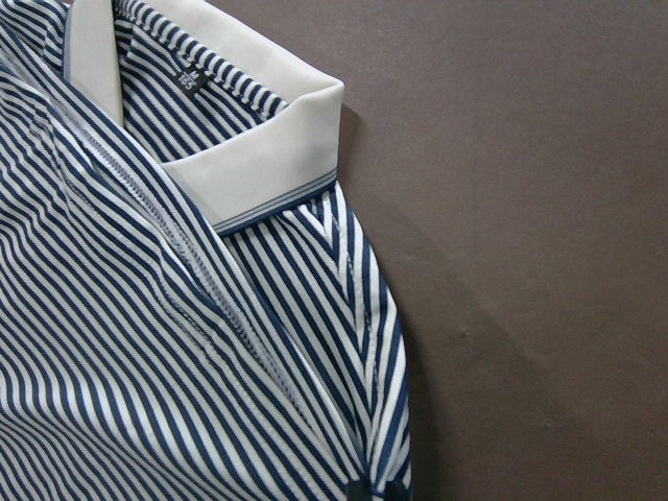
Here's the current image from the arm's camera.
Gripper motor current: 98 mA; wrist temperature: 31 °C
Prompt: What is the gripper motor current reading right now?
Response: The gripper motor current is 98 mA.

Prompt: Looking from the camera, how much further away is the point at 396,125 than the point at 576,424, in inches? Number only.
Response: 1.6

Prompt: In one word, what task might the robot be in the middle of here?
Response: Folding

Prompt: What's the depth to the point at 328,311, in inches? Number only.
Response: 7.5

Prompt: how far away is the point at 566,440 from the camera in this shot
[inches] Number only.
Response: 6.4

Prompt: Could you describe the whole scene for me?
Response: A navy and white striped shirt with a white collar lies on a plain brown surface. The shirt fills the left side of the view, with part of its fabric lying across the front, while the right side is empty.

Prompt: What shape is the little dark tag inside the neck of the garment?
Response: The little tag is roughly rectangular.

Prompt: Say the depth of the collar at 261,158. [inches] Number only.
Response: 8.1

